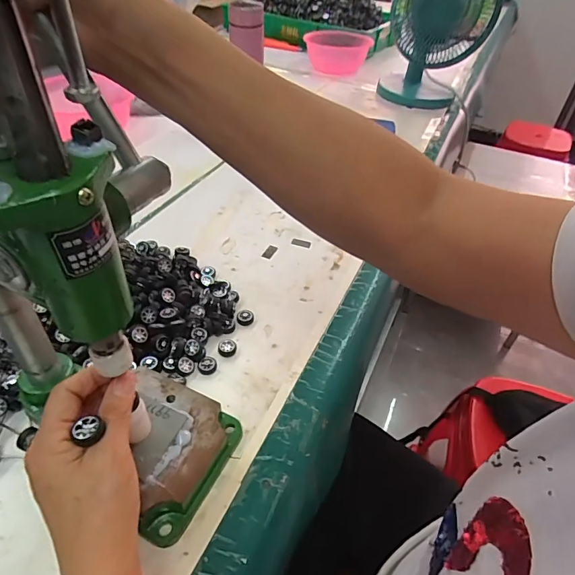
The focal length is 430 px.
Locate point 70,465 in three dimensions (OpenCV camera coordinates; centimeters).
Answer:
(-13.1, 10.7, 25.8)

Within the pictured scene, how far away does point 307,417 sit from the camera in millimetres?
420

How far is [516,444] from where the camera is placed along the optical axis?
0.27 meters

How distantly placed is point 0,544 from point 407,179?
0.40m

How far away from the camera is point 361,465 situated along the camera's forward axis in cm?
73.5

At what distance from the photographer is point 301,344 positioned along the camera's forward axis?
1.590 feet

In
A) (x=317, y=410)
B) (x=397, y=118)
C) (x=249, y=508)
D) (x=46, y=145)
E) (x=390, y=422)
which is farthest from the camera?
(x=390, y=422)

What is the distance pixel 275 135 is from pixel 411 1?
103.3 centimetres

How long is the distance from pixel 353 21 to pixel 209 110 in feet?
4.39

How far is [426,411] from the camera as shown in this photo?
140.8 cm

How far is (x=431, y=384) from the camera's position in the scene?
140.9 cm

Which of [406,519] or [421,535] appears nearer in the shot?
[421,535]

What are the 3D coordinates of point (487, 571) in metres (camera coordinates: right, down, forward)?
(0.112, 0.160, 0.240)

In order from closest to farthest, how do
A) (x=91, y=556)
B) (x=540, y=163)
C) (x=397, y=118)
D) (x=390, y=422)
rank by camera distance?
1. (x=91, y=556)
2. (x=397, y=118)
3. (x=390, y=422)
4. (x=540, y=163)

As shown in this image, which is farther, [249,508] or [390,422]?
[390,422]

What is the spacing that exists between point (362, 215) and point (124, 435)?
216 millimetres

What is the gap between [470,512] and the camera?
0.28 m

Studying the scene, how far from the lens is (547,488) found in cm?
23.4

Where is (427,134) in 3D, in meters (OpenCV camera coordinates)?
(0.346, -0.377, 1.054)

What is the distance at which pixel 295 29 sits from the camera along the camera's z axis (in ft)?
4.41

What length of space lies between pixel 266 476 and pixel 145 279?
260 mm

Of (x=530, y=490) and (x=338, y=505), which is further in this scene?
(x=338, y=505)

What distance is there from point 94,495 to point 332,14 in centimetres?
152.6
